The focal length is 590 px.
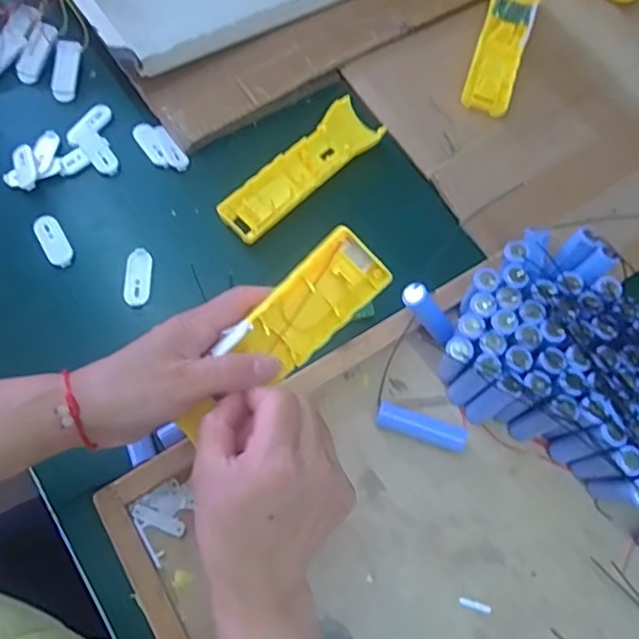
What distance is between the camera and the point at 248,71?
0.551 m

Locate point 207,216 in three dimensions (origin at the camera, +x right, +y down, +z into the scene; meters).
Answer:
(-0.095, -0.088, 0.506)

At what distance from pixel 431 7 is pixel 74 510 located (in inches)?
21.37

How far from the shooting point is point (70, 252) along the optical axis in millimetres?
491

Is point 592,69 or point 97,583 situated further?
point 592,69

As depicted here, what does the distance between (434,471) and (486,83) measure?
353mm

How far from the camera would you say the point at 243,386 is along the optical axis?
322mm

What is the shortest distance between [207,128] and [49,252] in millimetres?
172

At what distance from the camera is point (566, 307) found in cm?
40.6

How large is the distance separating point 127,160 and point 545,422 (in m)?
0.410

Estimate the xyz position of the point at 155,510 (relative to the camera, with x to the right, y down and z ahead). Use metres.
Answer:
(-0.112, 0.131, 0.406)

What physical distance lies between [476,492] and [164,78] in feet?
1.447

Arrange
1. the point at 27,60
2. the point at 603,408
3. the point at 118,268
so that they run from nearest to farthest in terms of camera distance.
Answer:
the point at 603,408
the point at 118,268
the point at 27,60

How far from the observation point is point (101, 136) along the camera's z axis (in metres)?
0.534

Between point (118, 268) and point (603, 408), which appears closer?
point (603, 408)

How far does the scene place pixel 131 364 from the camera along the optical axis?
1.041ft

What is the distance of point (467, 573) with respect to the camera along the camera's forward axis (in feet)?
1.324

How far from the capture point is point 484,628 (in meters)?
0.389

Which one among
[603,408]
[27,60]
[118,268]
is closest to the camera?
[603,408]

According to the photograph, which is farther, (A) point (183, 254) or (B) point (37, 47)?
(B) point (37, 47)

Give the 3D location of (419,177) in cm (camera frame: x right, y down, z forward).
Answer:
(8.9, -12.6, 52.4)

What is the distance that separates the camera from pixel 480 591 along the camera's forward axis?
0.399 metres

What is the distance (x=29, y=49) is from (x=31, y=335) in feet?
0.919
